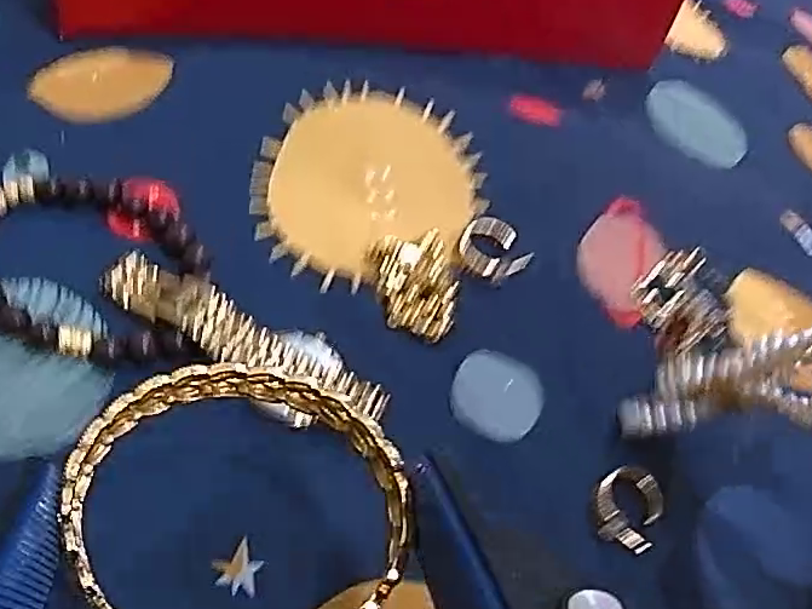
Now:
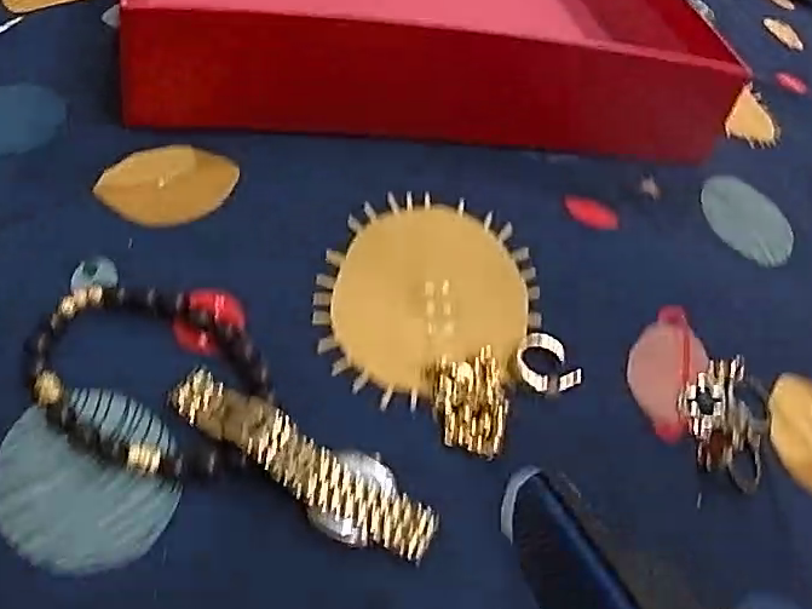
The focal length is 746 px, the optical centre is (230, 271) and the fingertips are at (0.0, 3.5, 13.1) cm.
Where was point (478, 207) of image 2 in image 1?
[418, 96]
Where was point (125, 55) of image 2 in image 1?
out of view
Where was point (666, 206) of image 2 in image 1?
[613, 107]
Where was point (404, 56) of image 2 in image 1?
out of view
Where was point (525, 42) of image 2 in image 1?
out of view
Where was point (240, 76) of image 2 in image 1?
out of view
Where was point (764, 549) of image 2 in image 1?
[731, 438]
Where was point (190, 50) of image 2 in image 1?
out of view
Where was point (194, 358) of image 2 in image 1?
[126, 244]
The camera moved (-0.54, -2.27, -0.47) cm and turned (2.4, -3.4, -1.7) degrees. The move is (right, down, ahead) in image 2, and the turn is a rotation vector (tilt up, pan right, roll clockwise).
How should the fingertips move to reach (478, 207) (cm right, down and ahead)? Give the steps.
In image 1: (418, 96)
Lens distortion: small
With the camera's turn undone = (418, 96) rotated by (-2.4, 3.4, 1.7) degrees = (469, 132)
Parallax in y = 132 − 207 = -75 px
Pixels from centre = 132 − 271 = -139 px
Depth = (focal length × move down − pixels from centre × move ahead) / parallax = (746 × (-2.27) − (-139) × (-0.47)) / (-75) = (-1693.42 − 65.33) / (-75) = -1758.75 / (-75) = 23.4 cm
Right of the camera ≈ 8.1 cm
Down from the camera ≈ -2.1 cm
Offset = (right, down, depth) − fingertips = (8.1, -2.1, 23.4) − (0.0, 3.5, 13.1) = (8.1, -5.6, 10.3) cm
Between the fingers? no
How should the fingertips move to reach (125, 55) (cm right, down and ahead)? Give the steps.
In image 1: out of view, so can't triangulate
Depth by eye ≈ 23.5 cm
Right of the camera ≈ -3.5 cm
Down from the camera ≈ -7.1 cm
Offset = (right, down, depth) − fingertips = (-3.5, -7.1, 23.5) − (0.0, 3.5, 13.1) = (-3.5, -10.6, 10.4) cm
Between the fingers? no
